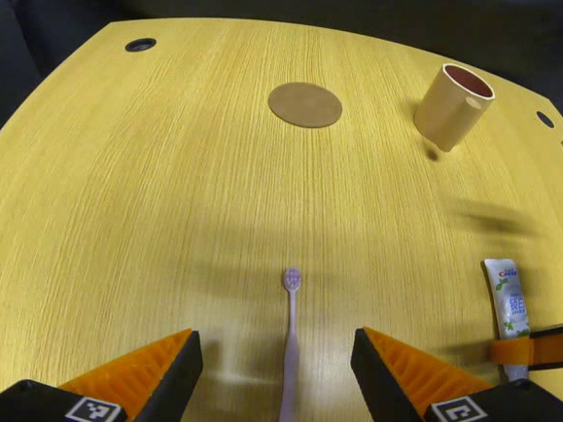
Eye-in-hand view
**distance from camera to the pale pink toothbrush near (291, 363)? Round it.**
It's roughly 20 centimetres from the lens.

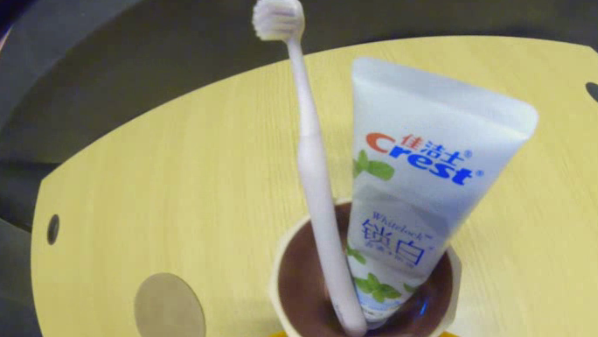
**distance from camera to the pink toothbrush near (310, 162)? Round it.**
It's roughly 10 centimetres from the lens.

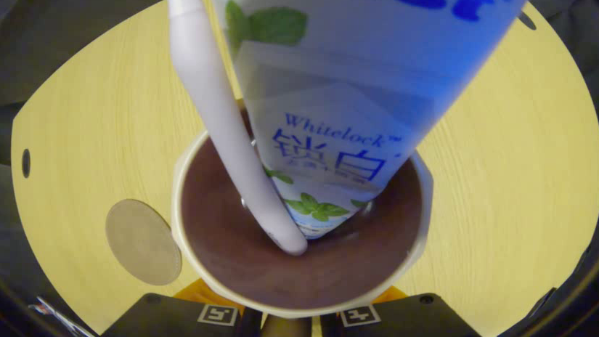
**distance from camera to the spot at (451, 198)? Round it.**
It's roughly 15 centimetres from the lens.

